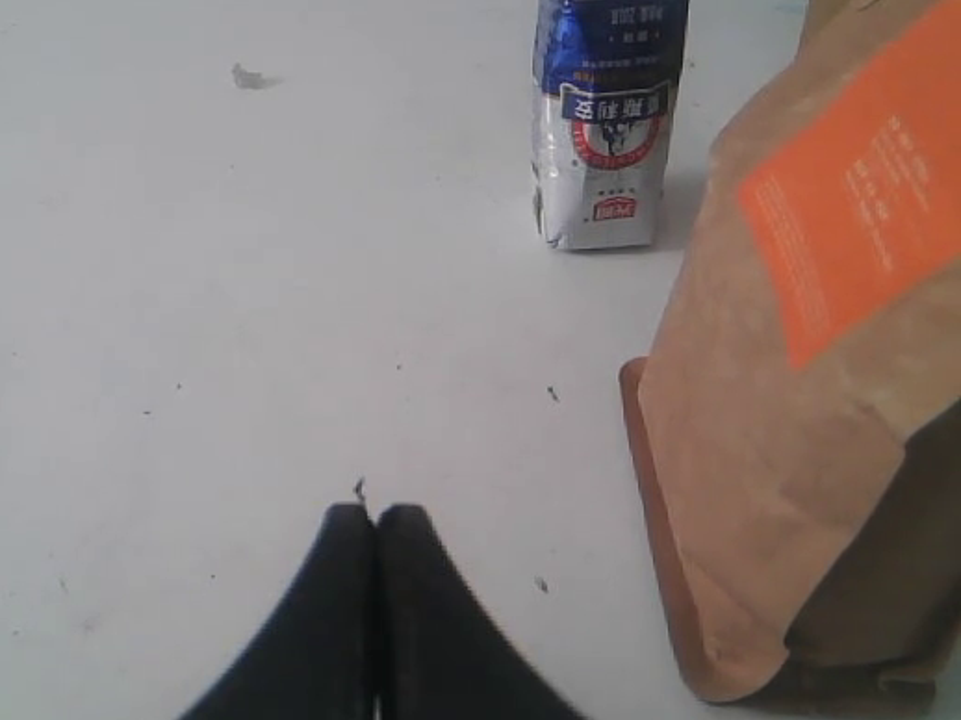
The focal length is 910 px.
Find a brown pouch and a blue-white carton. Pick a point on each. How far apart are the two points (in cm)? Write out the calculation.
Brown pouch: pixel (832, 349), depth: about 17.4 cm
Blue-white carton: pixel (609, 108), depth: about 32.0 cm
Difference across the image: about 8.0 cm
Depth difference = 32.0 - 17.4 = 14.6 cm
Distance = sqrt(difference across the image^2 + depth difference^2) = sqrt(8.0^2 + 14.6^2) = 16.6 cm
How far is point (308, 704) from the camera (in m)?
0.073
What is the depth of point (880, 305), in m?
0.164
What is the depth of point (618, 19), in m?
0.300
